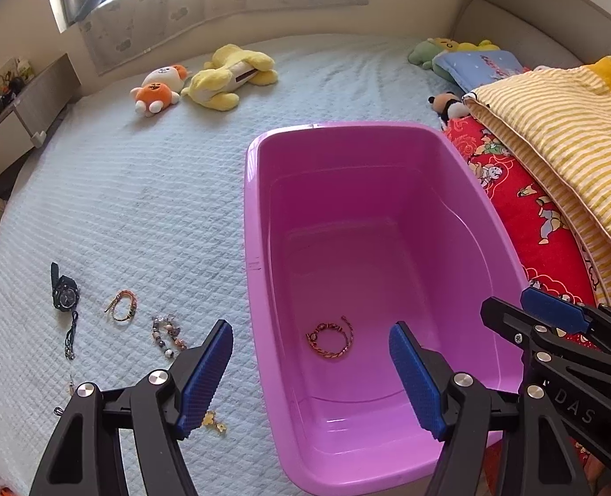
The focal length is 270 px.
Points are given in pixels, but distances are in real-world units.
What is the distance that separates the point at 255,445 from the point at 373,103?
2.490 ft

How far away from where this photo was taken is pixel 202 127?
0.571m

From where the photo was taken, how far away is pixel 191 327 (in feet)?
1.188

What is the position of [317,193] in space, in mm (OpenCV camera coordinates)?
(17, -76, 377)

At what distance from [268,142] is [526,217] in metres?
0.319

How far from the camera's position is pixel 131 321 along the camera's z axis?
1.179 ft

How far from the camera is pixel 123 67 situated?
750mm

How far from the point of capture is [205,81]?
54.1 cm

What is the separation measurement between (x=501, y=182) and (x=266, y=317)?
1.085 feet

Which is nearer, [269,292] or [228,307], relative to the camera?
[269,292]

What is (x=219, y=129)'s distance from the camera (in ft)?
1.850

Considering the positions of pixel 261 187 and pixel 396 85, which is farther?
pixel 396 85

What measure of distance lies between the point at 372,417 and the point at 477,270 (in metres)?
0.232

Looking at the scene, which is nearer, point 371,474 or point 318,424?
point 371,474

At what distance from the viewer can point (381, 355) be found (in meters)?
0.344

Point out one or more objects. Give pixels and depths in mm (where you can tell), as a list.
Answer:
- black wristwatch (65, 294)
- multicoloured braided bracelet (329, 340)
- magenta plastic tub (262, 241): 228 mm
- beaded bracelet (168, 339)
- orange woven bracelet (122, 306)
- pale blue quilted bedspread (135, 207): 466 mm

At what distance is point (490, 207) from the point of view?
24.2 centimetres

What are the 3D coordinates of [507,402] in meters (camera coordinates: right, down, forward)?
(0.073, 0.056, 0.066)
